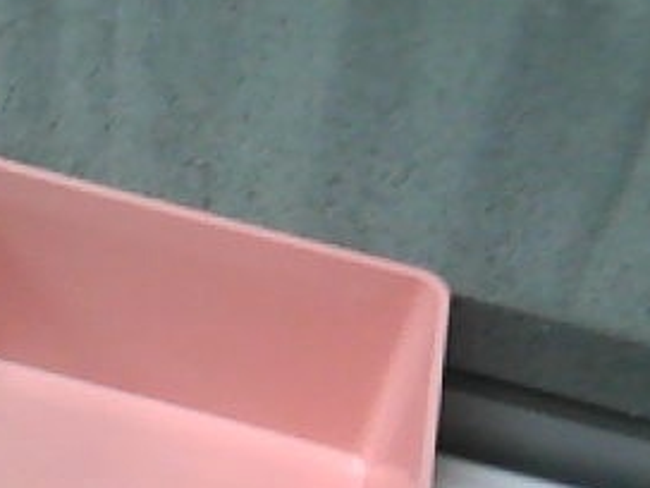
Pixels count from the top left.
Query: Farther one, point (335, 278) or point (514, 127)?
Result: Point (514, 127)
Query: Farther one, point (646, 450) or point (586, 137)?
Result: Point (586, 137)
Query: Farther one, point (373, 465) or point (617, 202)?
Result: Point (617, 202)
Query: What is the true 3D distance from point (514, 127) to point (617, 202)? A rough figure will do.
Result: 3 in
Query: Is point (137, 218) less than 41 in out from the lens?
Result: Yep
